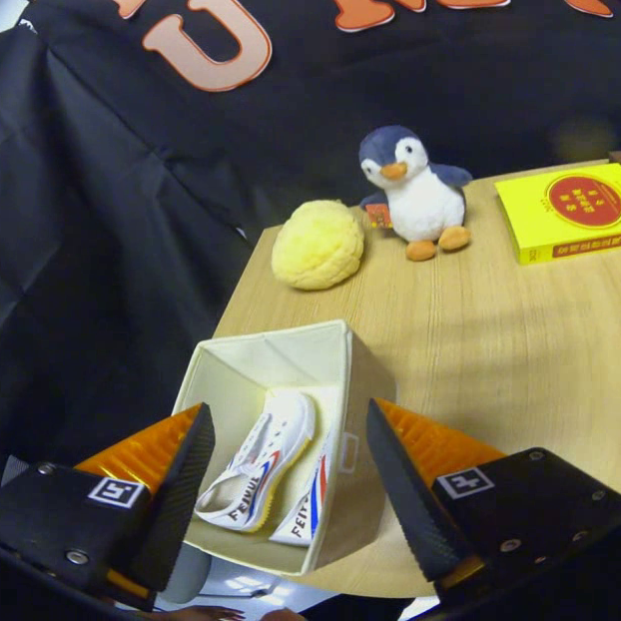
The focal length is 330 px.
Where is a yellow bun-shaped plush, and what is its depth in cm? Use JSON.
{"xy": [318, 245], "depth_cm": 54.1}
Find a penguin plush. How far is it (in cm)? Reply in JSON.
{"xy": [414, 192], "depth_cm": 47.4}
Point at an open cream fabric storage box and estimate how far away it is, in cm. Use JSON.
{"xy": [322, 356], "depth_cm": 35.9}
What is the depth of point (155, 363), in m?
1.060
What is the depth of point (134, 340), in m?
1.011
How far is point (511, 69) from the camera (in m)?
0.398
